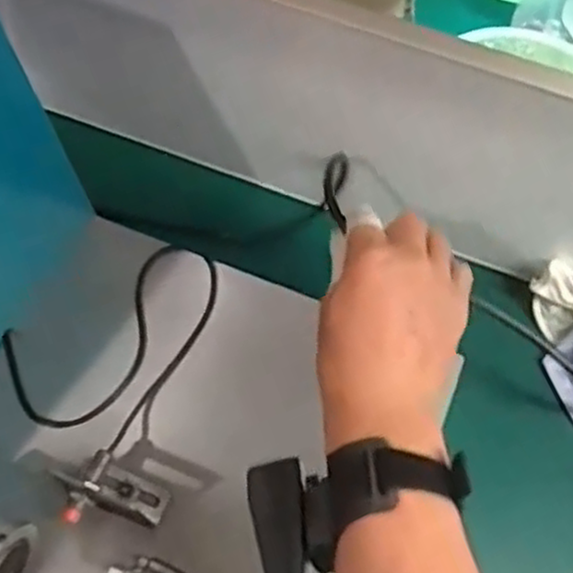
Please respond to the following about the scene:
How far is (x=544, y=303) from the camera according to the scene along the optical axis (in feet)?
1.84

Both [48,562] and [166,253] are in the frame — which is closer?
[48,562]

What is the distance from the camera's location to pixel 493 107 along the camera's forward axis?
484 millimetres

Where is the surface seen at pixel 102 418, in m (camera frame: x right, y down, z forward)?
(-0.120, 0.086, 0.536)

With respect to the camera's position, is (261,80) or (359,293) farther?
(261,80)

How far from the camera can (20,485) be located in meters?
0.53

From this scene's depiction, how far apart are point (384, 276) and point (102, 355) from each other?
0.803ft

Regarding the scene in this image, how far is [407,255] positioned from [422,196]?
0.16 metres

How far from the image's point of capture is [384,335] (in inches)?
15.42

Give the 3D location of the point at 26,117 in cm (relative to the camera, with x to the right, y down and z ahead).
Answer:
(-17.9, -11.9, 53.5)

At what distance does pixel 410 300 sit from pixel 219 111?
27.5 cm

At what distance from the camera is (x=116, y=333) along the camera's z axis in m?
0.56

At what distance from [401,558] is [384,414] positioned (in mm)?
80

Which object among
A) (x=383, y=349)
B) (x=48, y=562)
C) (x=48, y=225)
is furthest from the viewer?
(x=48, y=225)

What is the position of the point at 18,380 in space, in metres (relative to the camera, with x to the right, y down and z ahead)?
(-0.179, 0.060, 0.549)

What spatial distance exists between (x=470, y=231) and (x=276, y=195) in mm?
165

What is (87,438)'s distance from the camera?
1.737ft

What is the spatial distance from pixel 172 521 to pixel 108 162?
0.989ft

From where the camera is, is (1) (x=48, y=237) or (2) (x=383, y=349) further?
(1) (x=48, y=237)

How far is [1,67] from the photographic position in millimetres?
493

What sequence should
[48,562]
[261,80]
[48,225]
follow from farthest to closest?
1. [48,225]
2. [261,80]
3. [48,562]

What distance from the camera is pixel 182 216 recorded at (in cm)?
62.6

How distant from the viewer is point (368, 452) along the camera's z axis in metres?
0.35
